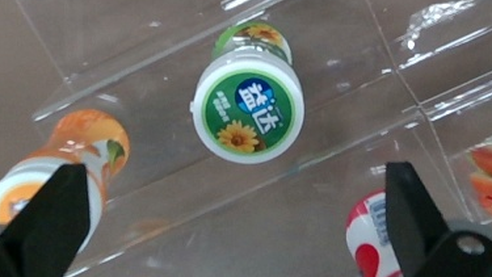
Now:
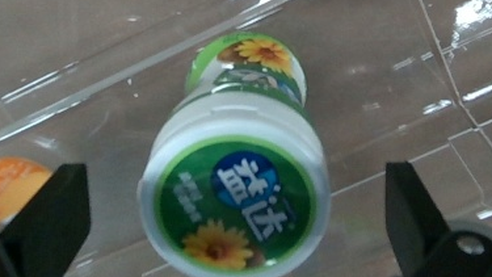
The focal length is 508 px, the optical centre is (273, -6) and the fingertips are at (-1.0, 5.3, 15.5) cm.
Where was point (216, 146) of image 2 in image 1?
[237, 76]
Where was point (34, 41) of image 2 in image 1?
[95, 34]
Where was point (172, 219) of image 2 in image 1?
[212, 120]
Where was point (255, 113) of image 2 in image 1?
[259, 58]
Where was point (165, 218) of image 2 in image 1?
[208, 120]
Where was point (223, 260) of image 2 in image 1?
[241, 146]
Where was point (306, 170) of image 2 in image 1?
[289, 90]
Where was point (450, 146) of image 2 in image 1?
[387, 95]
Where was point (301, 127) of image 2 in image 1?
[286, 68]
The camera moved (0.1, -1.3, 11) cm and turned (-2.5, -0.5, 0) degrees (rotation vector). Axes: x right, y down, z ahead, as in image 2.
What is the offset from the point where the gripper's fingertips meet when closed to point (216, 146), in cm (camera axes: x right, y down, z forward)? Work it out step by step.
Match in image 1: (237, 76)
Lens distortion: small
With the camera's turn undone = (237, 76) rotated by (2.5, 0.5, 0) degrees = (242, 53)
Parallax in y = 53 - 146 = -93 px
Pixels from centre = 53 - (-6) = 59 px
Depth = (focal length * move down - pixels from centre * move ahead) / parallax = (508 * (-1.3) - 59 * 11) / (-93) = (-660.4 - 649) / (-93) = -1309.4 / (-93) = 14.1 cm
Right of the camera = (x - centre x) * depth / focal length = (216 - 273) * 14.1 / 508 = -1.6 cm
Down from the camera = (y - centre y) * depth / focal length = (146 - (-6)) * 14.1 / 508 = 4.2 cm
Offset = (right, down, depth) - fingertips = (-1.6, 4.2, 14.1) - (-1.0, 5.3, 15.5) = (-0.6, -1.1, -1.4) cm
Between the fingers? maybe
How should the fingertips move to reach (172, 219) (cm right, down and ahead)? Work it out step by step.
Match in image 1: (212, 120)
Lens distortion: small
With the camera's turn undone = (212, 120) rotated by (2.5, 0.5, 0) degrees = (217, 97)
Parallax in y = 97 - 219 = -122 px
Pixels from centre = 97 - (-6) = 103 px
Depth = (focal length * move down - pixels from centre * move ahead) / parallax = (508 * (-1.3) - 103 * 11) / (-122) = (-660.4 - 1133) / (-122) = -1793.4 / (-122) = 14.7 cm
Right of the camera = (x - centre x) * depth / focal length = (172 - 273) * 14.7 / 508 = -2.9 cm
Down from the camera = (y - centre y) * depth / focal length = (219 - (-6)) * 14.7 / 508 = 6.5 cm
Offset = (right, down, depth) - fingertips = (-2.9, 6.5, 14.7) - (-1.0, 5.3, 15.5) = (-1.9, 1.2, -0.8) cm
Between the fingers? maybe
